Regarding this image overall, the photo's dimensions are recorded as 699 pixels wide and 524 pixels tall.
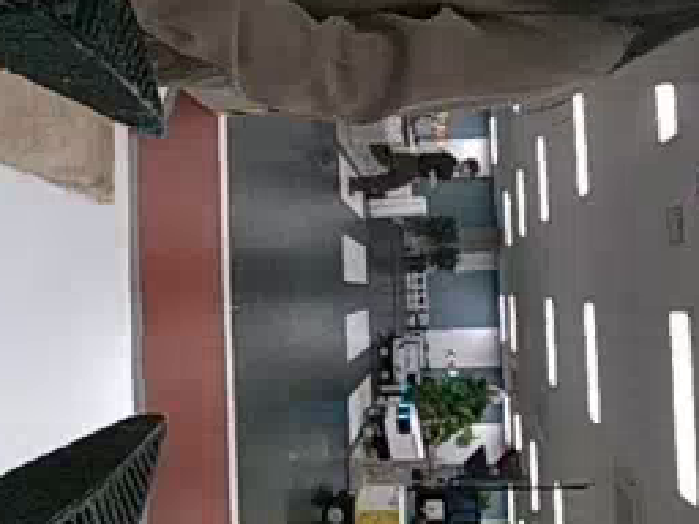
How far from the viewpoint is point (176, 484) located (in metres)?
2.525

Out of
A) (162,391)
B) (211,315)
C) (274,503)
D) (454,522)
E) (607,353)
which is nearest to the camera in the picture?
(162,391)

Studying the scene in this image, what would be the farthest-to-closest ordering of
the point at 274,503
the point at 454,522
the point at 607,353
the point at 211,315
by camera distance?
1. the point at 454,522
2. the point at 607,353
3. the point at 274,503
4. the point at 211,315

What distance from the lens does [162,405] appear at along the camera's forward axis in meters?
2.459

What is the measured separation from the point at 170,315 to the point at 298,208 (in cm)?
243.5

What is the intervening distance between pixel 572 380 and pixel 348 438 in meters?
2.914

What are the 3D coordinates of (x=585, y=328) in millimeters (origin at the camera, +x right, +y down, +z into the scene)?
(2648, 749, 6424)

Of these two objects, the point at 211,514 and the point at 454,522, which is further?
the point at 454,522

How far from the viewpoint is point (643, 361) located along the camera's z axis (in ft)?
14.973

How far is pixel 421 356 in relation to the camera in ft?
32.765

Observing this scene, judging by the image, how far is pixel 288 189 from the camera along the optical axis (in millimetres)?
4584

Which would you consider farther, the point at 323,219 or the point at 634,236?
the point at 323,219

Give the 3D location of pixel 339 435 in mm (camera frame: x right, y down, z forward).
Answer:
(-85, 1801, 6159)

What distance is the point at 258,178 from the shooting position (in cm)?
386.7

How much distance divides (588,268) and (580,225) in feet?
1.869

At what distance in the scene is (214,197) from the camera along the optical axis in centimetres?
311.0

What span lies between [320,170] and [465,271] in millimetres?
7867

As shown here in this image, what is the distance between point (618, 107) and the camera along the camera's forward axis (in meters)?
4.946

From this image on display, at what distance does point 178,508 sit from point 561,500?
6.795 metres

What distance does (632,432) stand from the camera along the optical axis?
4.894m

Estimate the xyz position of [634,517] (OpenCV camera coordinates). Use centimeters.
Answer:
(247.4, 221.4, 490.0)

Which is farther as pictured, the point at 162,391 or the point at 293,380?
the point at 293,380

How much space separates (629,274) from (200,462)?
3.781 m
